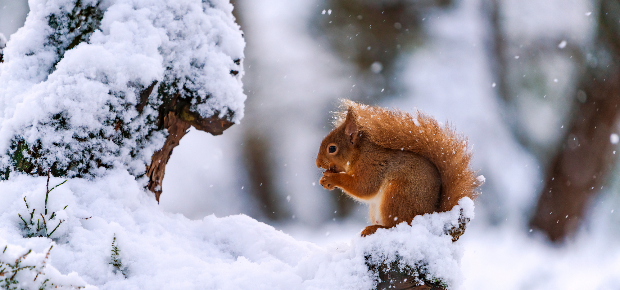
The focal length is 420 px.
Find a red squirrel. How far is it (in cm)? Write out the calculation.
Position in the image: (395, 163)
Opposite edges: (321, 143), (480, 184)
Apparent size = sqrt((480 - 321)^2 + (184 - 143)^2) = 164 px
Physical size ≈ 22.4 cm
Distance = focal length * physical size / apparent size = 420 * 22.4 / 164 = 57.4 cm
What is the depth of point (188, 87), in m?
0.588
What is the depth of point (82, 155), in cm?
51.0
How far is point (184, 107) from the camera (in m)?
0.601
